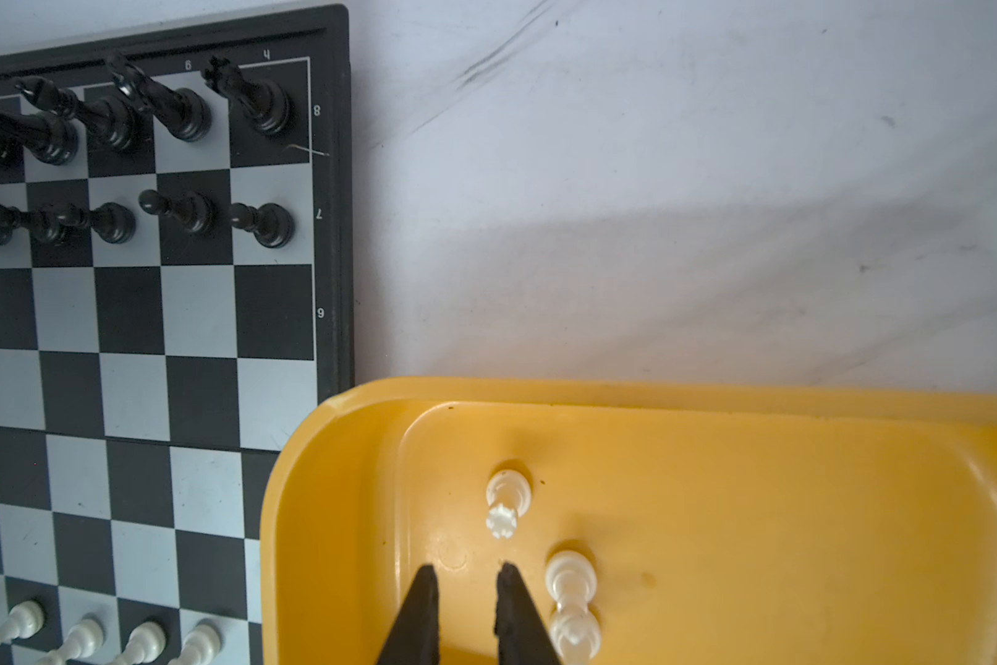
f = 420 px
[request] With image rows numbered from the top starting at zero, is the row number of the white pawn at column 85, row 635 larger than that of the black pawn at column 271, row 223?
A: no B: yes
[reply] B
[request] Would it be wrong to deny that the white pawn at column 85, row 635 is to the left of the black pawn at column 271, row 223, from the camera's perspective?
A: yes B: no
[reply] A
[request] Rotating the picture 90 degrees counterclockwise, which would sit farther right, the white pawn at column 85, row 635 or the black pawn at column 271, row 223?
A: the black pawn B: the white pawn
[reply] B
[request] If you listed the objects in the order a Hebrew reader scans a line, which comes last, the white pawn at column 85, row 635 or the black pawn at column 271, row 223?
A: the black pawn B: the white pawn
[reply] B
